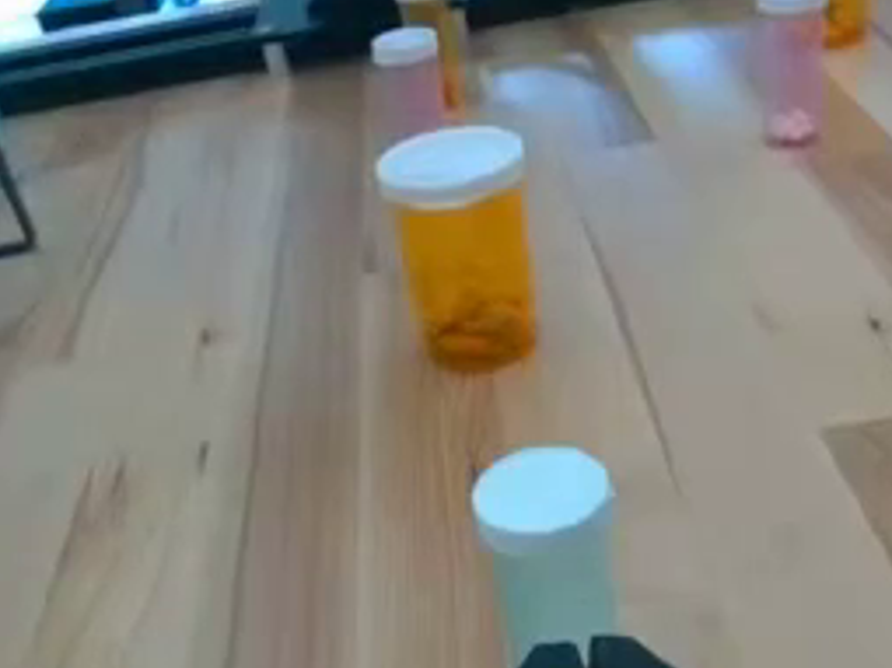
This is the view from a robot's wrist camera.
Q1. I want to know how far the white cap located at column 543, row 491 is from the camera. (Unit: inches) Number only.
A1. 8.6

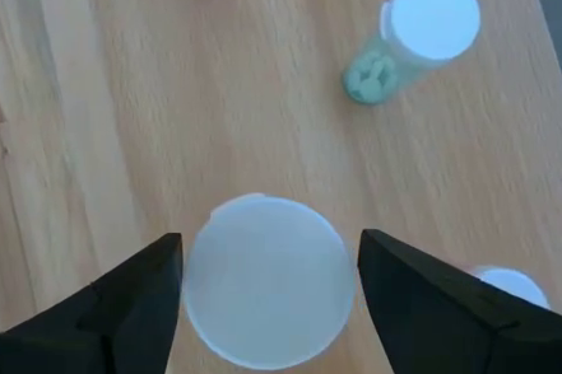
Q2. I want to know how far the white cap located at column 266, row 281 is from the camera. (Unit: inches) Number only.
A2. 3.5

